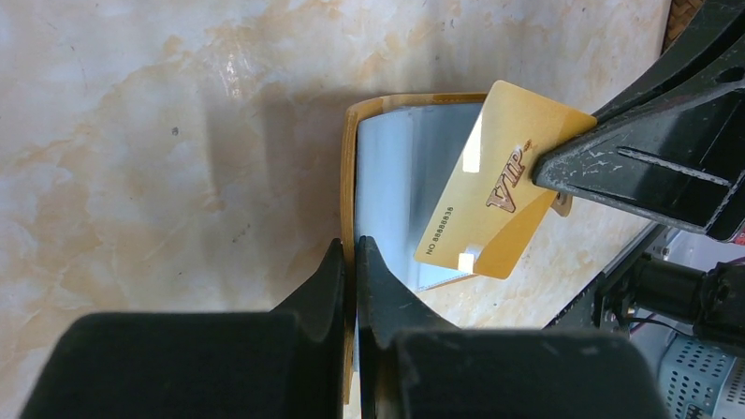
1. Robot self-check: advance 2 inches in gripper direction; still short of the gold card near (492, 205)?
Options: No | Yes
No
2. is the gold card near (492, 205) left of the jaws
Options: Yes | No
No
